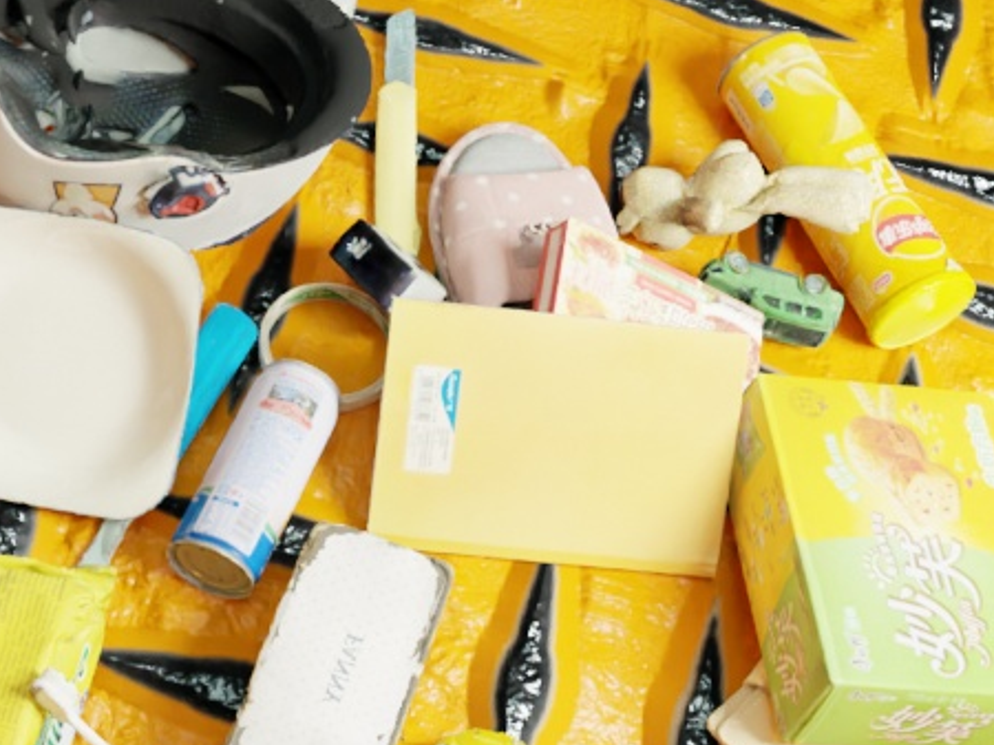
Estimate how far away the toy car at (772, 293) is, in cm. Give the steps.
Opposite edges: (701, 273), (844, 309)
Actual size ≈ 9.2 cm
Apparent size = √((844 − 701)² + (309 − 273)²) = 147 px
Focal length ≈ 2030 px
Depth = focal length × actual size / apparent size = 2030 × 9.2 / 147 = 127.0 cm
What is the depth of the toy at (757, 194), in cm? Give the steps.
Opposite edges: (616, 215), (876, 189)
Actual size ≈ 16.3 cm
Apparent size = √((876 − 616)² + (215 − 189)²) = 261 px
Depth = focal length × actual size / apparent size = 2030 × 16.3 / 261 = 126.8 cm
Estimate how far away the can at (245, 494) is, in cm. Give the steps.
Opposite edges: (312, 365), (200, 589)
Actual size ≈ 14.1 cm
Apparent size = √((312 − 200)² + (589 − 365)²) = 250 px
Depth = focal length × actual size / apparent size = 2030 × 14.1 / 250 = 114.5 cm
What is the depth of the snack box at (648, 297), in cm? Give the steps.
Opposite edges: (543, 261), (763, 326)
Actual size ≈ 13.6 cm
Apparent size = √((763 − 543)² + (326 − 261)²) = 229 px
Depth = focal length × actual size / apparent size = 2030 × 13.6 / 229 = 120.6 cm
